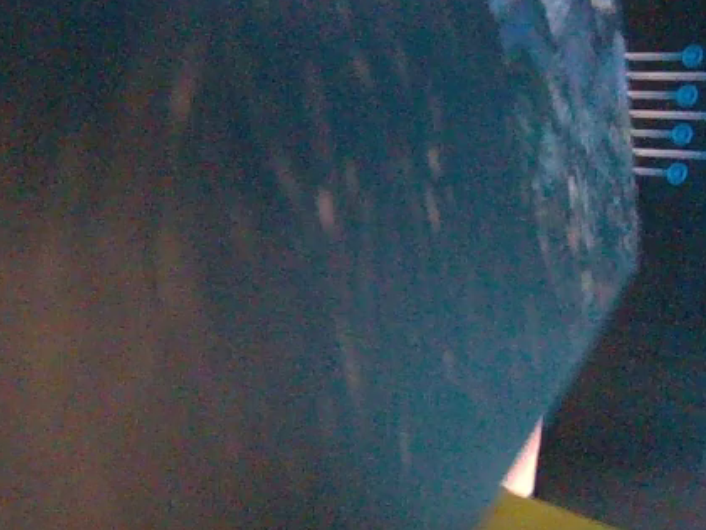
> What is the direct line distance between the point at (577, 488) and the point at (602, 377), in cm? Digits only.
12
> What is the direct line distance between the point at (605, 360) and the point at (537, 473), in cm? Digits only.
14
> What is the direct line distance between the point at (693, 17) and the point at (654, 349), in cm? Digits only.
32
